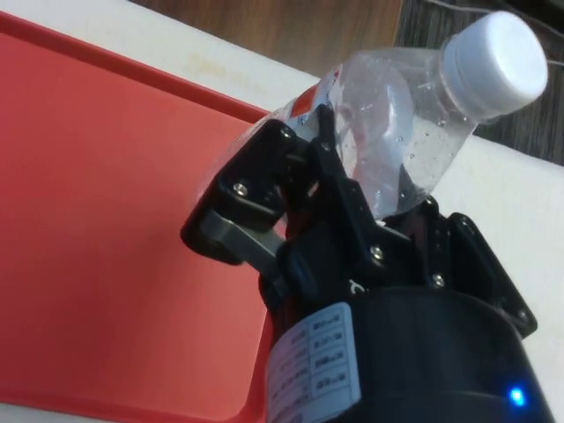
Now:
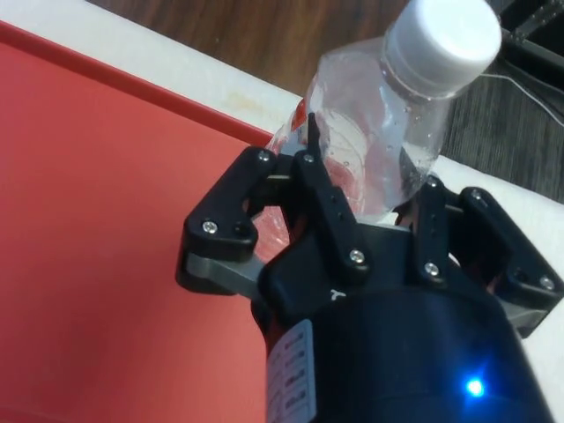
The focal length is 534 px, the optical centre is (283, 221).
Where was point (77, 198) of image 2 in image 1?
[38, 172]
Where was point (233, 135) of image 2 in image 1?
[194, 100]
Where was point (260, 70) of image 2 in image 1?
[221, 29]
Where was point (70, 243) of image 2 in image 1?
[35, 217]
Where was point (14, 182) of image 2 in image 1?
out of view
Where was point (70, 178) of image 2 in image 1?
[29, 151]
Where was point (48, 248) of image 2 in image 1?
[12, 223]
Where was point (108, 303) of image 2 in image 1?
[76, 275]
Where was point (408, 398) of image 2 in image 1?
on the gripper
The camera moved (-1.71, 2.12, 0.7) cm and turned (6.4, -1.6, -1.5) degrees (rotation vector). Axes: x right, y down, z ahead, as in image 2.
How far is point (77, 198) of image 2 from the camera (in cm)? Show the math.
Same point in image 1: (38, 172)
Lens distortion: small
With the camera's turn undone = (38, 172) rotated by (-6.4, 1.6, 1.5) degrees = (57, 226)
Disparity in y = 226 − 198 = 28 px
Pixels from centre = 226 − 221 = 5 px
Depth = (focal length × move down − pixels from centre × move ahead) / disparity = (534 × 2.12 − 5 × 0.7) / 28 = (1132.08 − 3.5) / 28 = 1128.58 / 28 = 40.3 cm
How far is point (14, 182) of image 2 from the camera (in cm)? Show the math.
Same point in image 1: out of view, so can't triangulate
Depth by eye ≈ 38.4 cm
